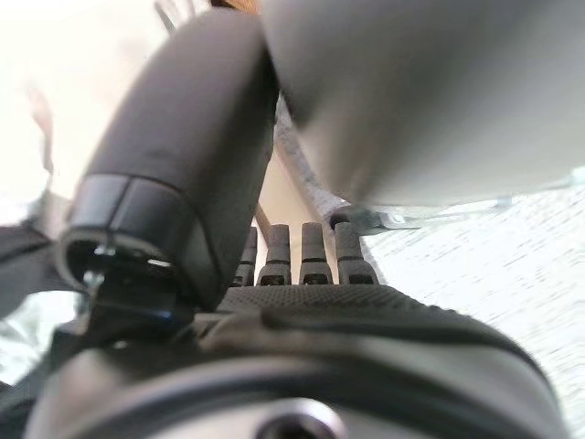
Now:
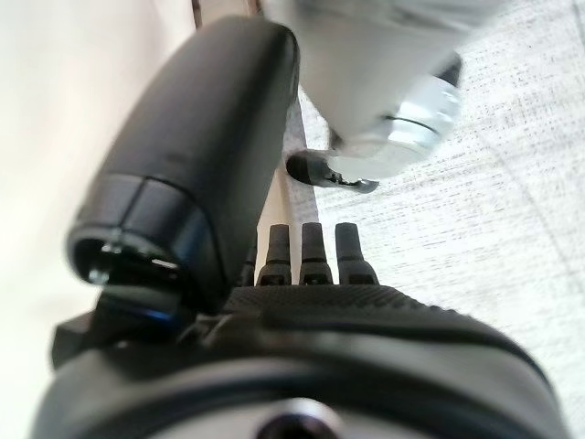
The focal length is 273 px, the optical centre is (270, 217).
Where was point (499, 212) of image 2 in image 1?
[556, 206]
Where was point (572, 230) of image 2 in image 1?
out of view
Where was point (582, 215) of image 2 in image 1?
out of view
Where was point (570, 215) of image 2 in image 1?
out of view
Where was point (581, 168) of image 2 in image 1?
out of view
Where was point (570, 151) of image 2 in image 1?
out of view
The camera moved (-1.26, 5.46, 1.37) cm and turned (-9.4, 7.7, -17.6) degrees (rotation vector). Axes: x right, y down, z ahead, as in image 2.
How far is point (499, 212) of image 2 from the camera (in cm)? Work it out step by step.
In image 1: (556, 206)
Lens distortion: small
With the camera's turn undone = (556, 206) rotated by (9.4, -7.7, 17.6) degrees = (485, 237)
Disparity in y = 237 − 212 = 25 px
Pixels from centre = 237 − 217 = 20 px
Depth = (focal length × move down − pixels from centre × move ahead) ÷ disparity = (273 × 5.46 − 20 × 1.37) ÷ 25 = (1490.58 − 27.4) ÷ 25 = 1463.18 ÷ 25 = 58.5 cm
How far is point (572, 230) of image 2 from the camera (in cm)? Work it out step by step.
In image 1: out of view, so can't triangulate
Depth ≈ 56.5 cm
